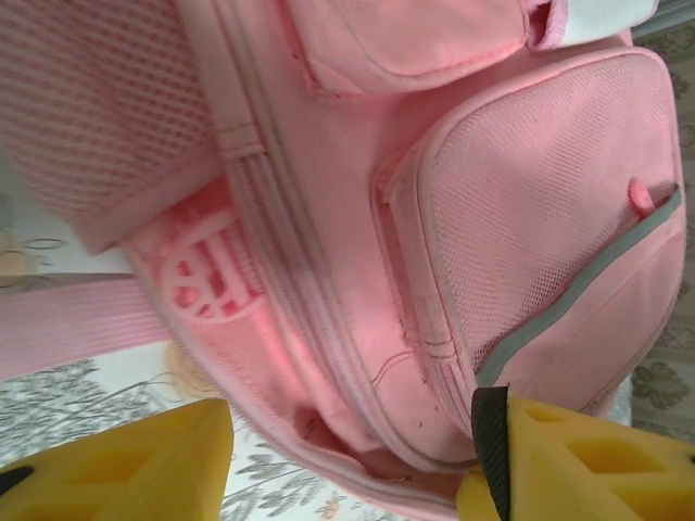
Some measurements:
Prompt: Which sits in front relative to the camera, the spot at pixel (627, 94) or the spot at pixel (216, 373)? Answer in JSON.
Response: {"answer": "spot at pixel (216, 373)"}

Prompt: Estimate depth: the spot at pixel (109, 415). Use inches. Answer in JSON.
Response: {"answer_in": 6.0}

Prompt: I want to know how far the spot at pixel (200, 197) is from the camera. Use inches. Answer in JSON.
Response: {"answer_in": 4.7}

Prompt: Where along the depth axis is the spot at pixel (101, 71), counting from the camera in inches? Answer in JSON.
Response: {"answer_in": 4.0}

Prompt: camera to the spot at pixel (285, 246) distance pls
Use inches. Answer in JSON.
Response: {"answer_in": 4.8}

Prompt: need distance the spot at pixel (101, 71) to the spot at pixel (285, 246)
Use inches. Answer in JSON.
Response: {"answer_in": 2.5}

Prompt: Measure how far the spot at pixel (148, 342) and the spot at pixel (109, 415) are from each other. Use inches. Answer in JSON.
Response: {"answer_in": 1.1}

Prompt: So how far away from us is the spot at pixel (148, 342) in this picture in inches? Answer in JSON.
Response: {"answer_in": 6.2}

